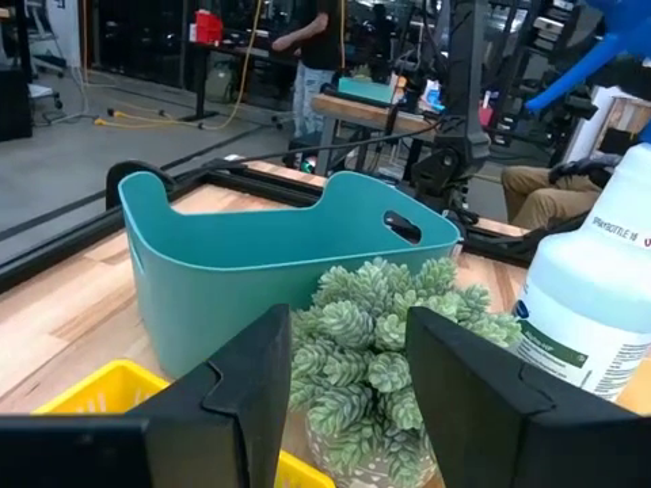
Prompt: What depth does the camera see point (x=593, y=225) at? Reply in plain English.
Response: The range from the camera to point (x=593, y=225) is 28.1 cm.

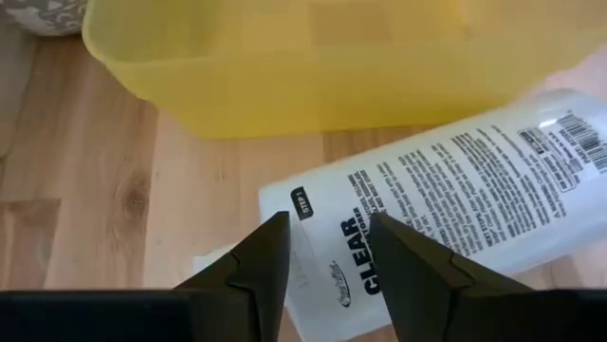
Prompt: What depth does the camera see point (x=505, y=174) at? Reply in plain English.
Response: The range from the camera to point (x=505, y=174) is 10.4 cm.

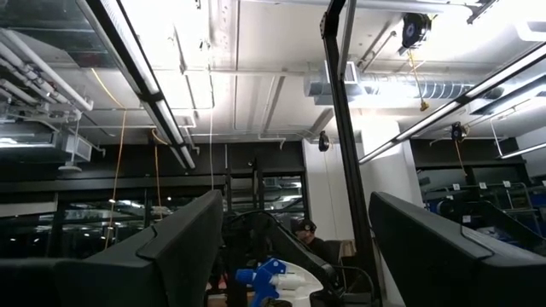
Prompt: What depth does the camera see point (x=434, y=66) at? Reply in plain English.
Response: The range from the camera to point (x=434, y=66) is 323.2 cm.

